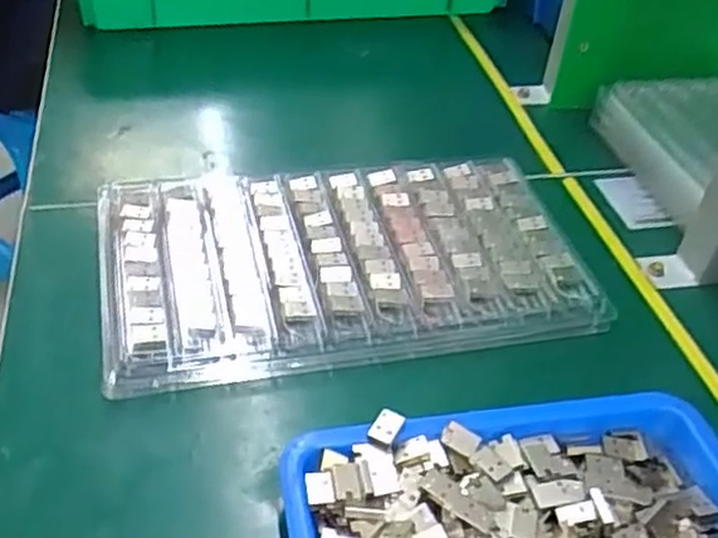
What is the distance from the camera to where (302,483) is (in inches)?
14.02

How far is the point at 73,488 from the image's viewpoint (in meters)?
0.373

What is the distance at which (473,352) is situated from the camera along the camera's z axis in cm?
45.8

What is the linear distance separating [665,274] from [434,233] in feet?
0.509

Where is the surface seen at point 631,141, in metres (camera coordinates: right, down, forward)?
(0.215, -0.101, 0.620)

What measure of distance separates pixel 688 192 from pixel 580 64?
157mm

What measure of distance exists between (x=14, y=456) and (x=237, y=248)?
0.172m

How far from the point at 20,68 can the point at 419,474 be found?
896 mm

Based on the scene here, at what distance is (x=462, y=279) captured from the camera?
0.478 m

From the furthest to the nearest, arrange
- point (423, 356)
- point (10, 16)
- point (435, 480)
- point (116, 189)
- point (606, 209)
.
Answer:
point (10, 16) → point (606, 209) → point (116, 189) → point (423, 356) → point (435, 480)

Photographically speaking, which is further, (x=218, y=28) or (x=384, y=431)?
(x=218, y=28)

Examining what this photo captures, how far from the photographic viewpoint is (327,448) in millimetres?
371

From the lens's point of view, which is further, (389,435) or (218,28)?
(218,28)

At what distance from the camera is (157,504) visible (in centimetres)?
37.0

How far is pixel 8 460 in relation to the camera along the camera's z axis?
1.247ft

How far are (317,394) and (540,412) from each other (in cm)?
12.4

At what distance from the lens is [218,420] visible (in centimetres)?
41.0

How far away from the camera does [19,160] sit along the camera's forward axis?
51.85 inches

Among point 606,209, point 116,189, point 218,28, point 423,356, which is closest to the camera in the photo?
point 423,356

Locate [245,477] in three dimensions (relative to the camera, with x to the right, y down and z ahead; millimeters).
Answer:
(-56, 102, 382)

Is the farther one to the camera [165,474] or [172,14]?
[172,14]

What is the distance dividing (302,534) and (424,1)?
0.600m

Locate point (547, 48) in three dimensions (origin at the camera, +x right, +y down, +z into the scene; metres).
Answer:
(0.168, -0.196, 0.698)
